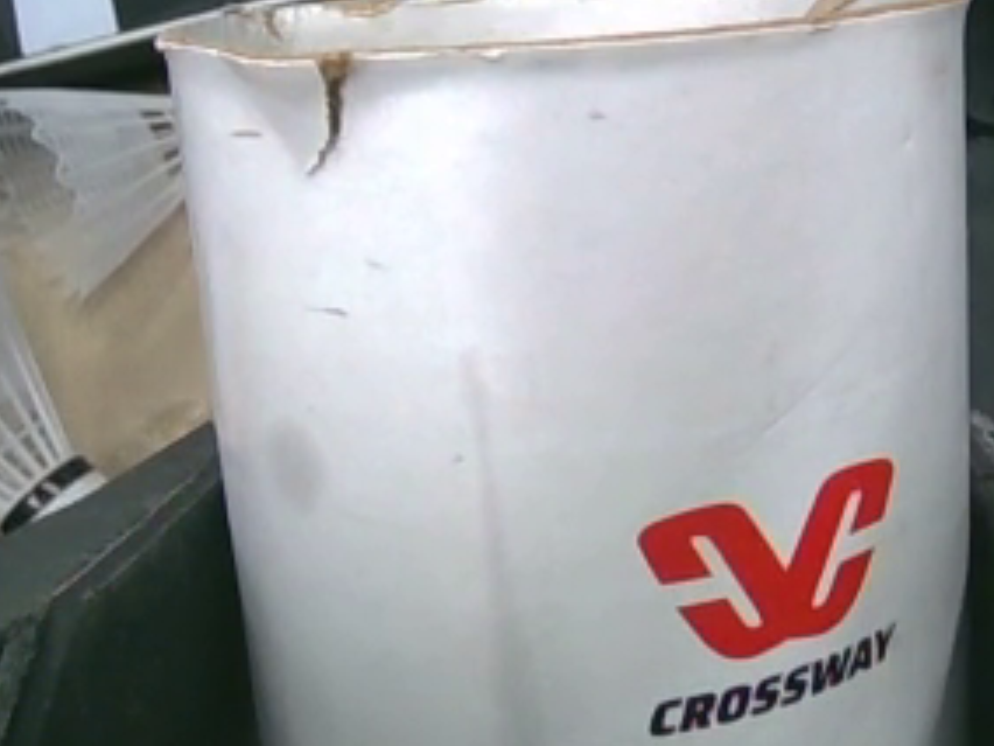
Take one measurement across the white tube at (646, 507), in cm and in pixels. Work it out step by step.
Real size ≈ 5.7 cm
Endpoints: (228, 510), (963, 505)
Size in the image = √((963 − 228)² + (510 − 505)²) = 735 px
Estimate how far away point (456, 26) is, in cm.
8.5
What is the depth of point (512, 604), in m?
0.090
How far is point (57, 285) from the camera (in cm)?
40.3
